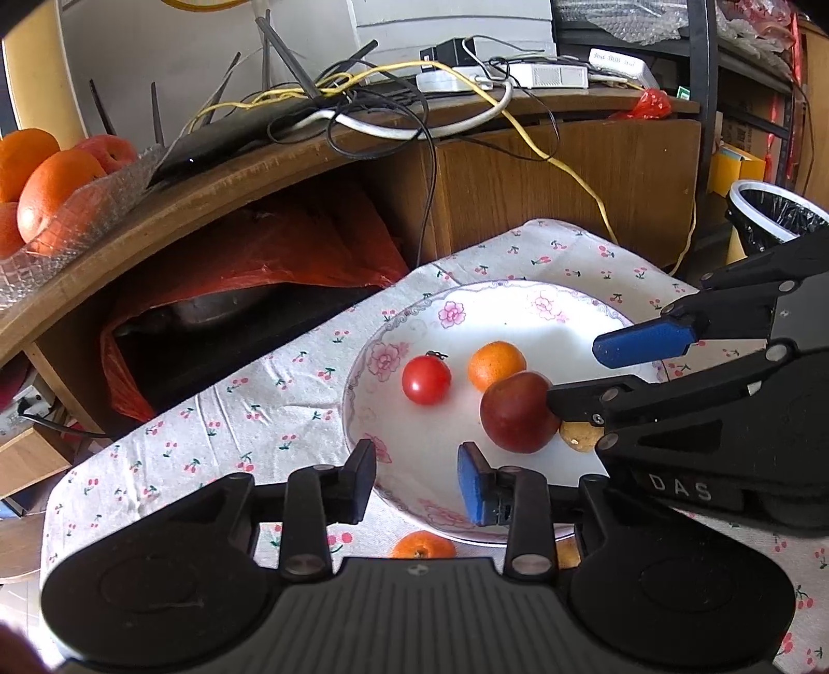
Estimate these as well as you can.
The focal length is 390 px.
- Estimate how far the dark red tomato at column 427, row 377 lies from the white floral bowl at column 554, row 324 in the physical scene.
- Between the white floral bowl at column 554, row 324 and the dark red tomato at column 427, row 377, the distance is 97 millimeters.
- How wide should I open the fingers to get around the dark red tomato?
- The dark red tomato measures 27 millimeters across.
- Give me the range from the camera to the white floral bowl.
- Seen from the camera, the white floral bowl lies at a depth of 245 millimeters.
